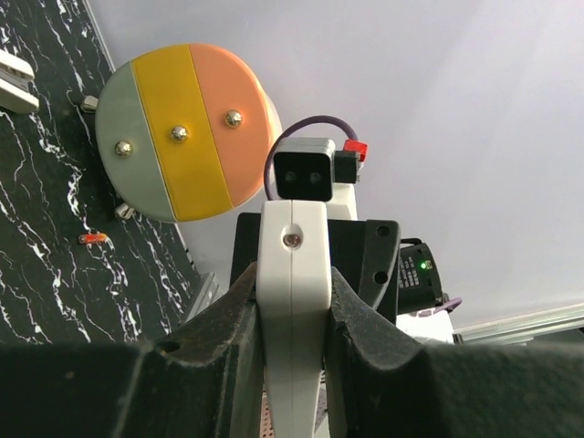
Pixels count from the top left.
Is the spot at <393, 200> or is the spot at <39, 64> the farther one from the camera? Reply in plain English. The more distant is the spot at <393, 200>.
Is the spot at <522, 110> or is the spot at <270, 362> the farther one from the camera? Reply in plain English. The more distant is the spot at <522, 110>.
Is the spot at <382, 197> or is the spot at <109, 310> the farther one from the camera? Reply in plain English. The more distant is the spot at <382, 197>.
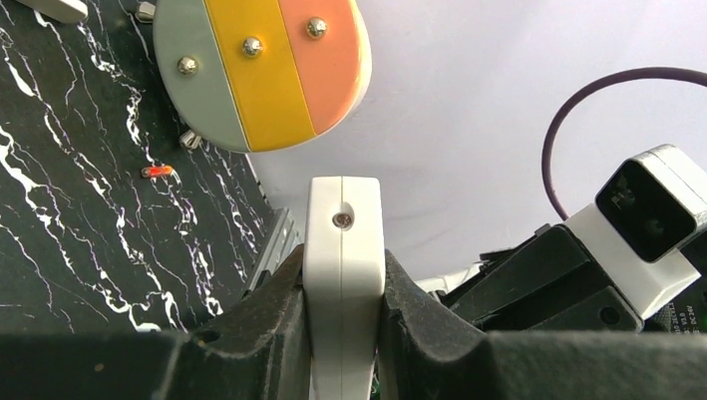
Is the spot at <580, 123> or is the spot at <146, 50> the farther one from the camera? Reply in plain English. The more distant is the spot at <580, 123>.
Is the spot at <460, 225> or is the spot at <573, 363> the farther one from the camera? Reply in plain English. The more distant is the spot at <460, 225>.
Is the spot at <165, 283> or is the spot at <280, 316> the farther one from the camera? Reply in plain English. The more distant is the spot at <165, 283>.
